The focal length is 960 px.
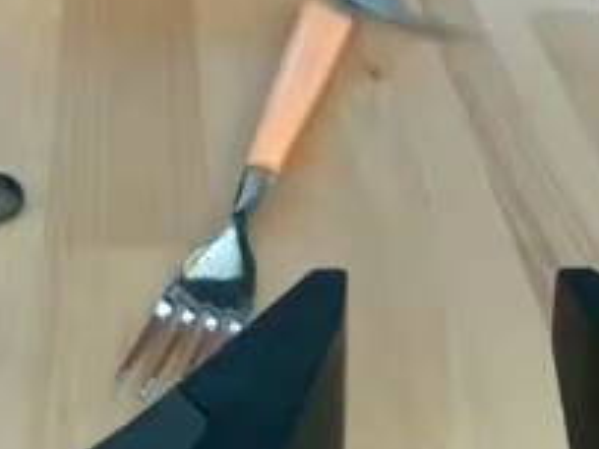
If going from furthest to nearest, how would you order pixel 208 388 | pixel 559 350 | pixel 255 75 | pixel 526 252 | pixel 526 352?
1. pixel 255 75
2. pixel 526 252
3. pixel 526 352
4. pixel 559 350
5. pixel 208 388

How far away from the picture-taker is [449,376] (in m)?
0.260

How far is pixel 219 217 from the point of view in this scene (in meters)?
0.286

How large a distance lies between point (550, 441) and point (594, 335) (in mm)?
171

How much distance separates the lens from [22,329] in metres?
0.248

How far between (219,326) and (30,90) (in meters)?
0.110

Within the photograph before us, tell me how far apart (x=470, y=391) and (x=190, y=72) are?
14.7cm

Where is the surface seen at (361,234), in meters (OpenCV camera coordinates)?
(0.019, 0.003, 0.291)

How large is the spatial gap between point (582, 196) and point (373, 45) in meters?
0.099

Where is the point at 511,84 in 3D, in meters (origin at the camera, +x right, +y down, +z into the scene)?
(0.082, -0.054, 0.359)

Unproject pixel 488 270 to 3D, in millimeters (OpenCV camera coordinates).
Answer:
(58, 14, 290)

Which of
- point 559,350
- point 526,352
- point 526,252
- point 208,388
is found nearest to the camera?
point 208,388

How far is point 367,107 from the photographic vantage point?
0.334 meters

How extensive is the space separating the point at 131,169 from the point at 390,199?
0.081 metres

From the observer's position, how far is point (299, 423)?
7.3 centimetres

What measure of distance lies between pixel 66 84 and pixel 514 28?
184 mm

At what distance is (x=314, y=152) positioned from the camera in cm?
31.3

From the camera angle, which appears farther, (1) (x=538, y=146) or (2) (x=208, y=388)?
(1) (x=538, y=146)

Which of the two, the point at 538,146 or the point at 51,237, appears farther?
the point at 538,146

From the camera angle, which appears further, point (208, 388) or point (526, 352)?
point (526, 352)

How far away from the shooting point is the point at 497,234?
0.300m

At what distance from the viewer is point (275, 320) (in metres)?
0.091

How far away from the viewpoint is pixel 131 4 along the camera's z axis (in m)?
0.352
